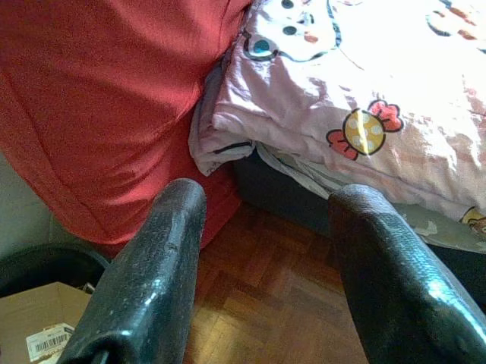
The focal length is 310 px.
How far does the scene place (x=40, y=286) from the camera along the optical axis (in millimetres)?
544

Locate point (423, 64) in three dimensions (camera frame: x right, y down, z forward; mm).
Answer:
(277, -178, 463)

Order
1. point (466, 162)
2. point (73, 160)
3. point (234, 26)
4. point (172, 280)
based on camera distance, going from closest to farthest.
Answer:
point (172, 280) < point (73, 160) < point (466, 162) < point (234, 26)

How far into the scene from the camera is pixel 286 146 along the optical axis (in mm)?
504

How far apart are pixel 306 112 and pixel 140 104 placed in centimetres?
24.3

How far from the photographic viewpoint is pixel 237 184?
0.773 meters

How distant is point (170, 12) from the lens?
293 mm

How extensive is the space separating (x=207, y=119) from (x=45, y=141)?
27.9 cm

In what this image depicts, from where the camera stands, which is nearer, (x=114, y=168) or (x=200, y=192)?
(x=200, y=192)

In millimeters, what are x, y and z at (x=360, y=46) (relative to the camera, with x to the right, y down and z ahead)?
(193, -218, 490)

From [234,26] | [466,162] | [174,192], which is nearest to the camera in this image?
[174,192]

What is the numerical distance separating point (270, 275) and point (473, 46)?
613 mm

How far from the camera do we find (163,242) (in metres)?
0.065

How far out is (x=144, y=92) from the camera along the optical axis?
0.334 metres

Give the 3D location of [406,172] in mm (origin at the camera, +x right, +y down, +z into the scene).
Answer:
(231, -12, 426)

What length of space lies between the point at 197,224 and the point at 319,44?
1.601 ft

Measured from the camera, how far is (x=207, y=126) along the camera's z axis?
0.542 meters

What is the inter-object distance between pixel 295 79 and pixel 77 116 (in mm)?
307

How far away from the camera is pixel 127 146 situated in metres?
0.383

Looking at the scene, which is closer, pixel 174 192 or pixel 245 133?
pixel 174 192

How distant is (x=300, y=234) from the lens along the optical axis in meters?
0.817

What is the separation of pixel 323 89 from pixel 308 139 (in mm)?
77

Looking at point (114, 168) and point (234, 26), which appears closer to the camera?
point (114, 168)
